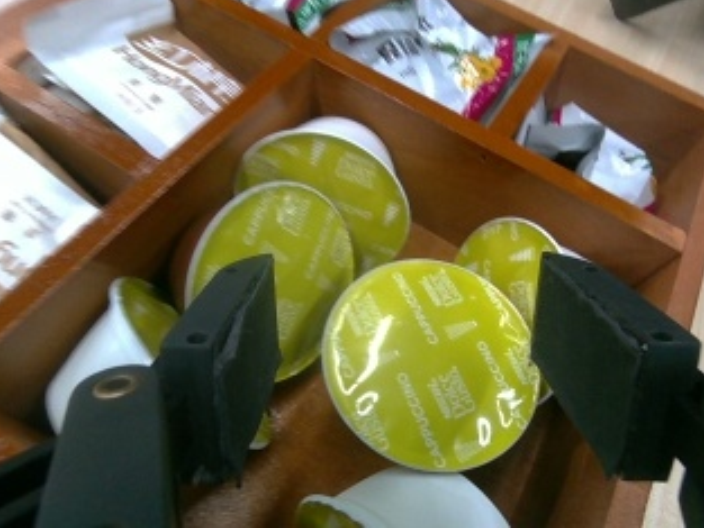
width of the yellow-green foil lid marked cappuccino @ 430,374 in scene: 5.3 centimetres
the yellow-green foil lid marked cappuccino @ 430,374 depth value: 11.5 centimetres
